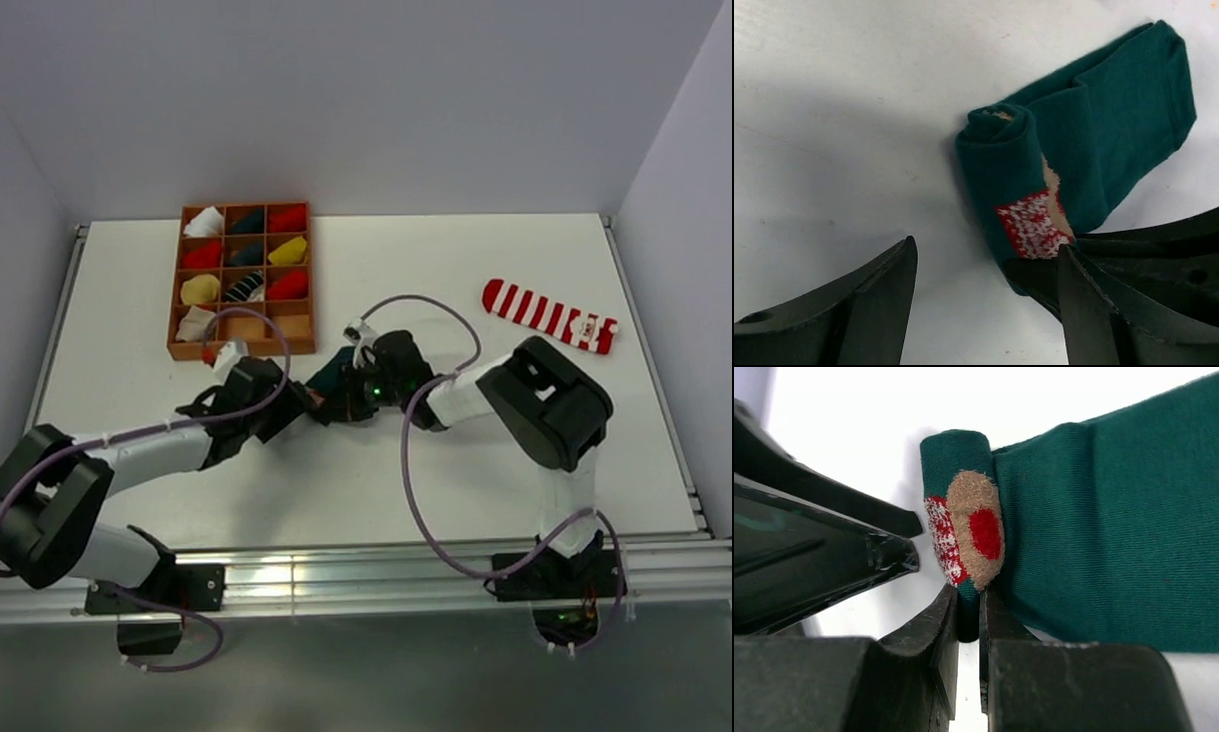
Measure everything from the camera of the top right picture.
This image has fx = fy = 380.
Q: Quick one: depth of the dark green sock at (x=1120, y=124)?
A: Roughly 21.2 cm.
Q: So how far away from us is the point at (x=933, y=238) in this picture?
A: Roughly 17.0 cm.
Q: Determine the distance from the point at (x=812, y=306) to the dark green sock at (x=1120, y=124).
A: Roughly 18.4 cm.
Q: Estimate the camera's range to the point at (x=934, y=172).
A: Roughly 16.3 cm.
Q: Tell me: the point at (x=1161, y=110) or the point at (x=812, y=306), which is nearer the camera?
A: The point at (x=812, y=306).
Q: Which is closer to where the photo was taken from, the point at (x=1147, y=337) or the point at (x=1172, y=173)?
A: The point at (x=1147, y=337).
